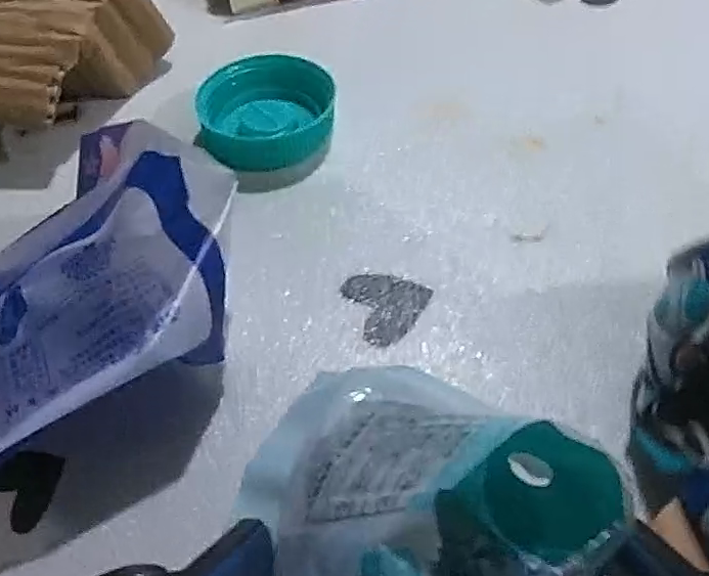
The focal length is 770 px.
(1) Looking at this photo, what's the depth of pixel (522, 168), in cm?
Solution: Estimated at 26.7 cm.
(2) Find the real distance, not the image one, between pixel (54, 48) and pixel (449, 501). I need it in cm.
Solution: It comes to 22.3 cm.
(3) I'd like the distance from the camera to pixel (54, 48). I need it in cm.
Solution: The camera is 25.5 cm from pixel (54, 48).
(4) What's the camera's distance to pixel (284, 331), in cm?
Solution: 22.2 cm, roughly.
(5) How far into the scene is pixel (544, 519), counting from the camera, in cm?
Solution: Around 11.4 cm.
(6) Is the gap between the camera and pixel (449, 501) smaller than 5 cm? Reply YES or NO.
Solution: NO
